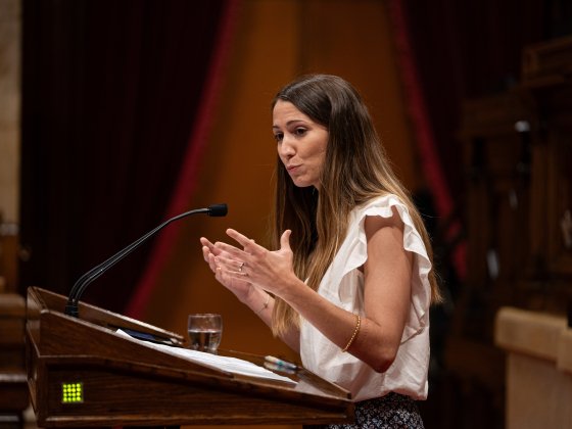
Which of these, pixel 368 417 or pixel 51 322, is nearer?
pixel 51 322

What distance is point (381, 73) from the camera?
1418 cm

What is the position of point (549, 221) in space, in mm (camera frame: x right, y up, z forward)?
(1111, -28, 8581)

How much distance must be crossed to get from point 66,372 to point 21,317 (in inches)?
254

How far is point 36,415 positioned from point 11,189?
9.02 metres

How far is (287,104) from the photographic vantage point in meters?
4.77

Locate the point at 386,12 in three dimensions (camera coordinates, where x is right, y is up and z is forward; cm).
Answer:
(70, 141, 1417)

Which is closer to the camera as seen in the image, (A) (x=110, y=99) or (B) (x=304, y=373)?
(B) (x=304, y=373)

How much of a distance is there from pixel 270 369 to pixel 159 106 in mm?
8730

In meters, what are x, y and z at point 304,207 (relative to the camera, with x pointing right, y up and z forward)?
(0.05, 0.02, 5.13)

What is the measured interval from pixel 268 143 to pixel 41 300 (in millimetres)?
9383

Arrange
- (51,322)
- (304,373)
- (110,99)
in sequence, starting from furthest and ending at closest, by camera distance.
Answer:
(110,99) > (304,373) > (51,322)

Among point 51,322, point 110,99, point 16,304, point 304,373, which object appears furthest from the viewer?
point 110,99

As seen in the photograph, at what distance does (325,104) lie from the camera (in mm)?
4723

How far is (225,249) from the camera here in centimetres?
446

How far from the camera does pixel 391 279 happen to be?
14.3 feet

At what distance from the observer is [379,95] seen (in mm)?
14142

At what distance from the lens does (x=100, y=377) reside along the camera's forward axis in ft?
12.5

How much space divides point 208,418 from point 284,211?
1328 mm

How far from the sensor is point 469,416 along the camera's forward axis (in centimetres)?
1109

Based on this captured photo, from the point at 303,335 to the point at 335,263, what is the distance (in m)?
0.22

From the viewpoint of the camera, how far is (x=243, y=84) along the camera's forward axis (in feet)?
45.4

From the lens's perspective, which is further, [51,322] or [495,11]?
[495,11]
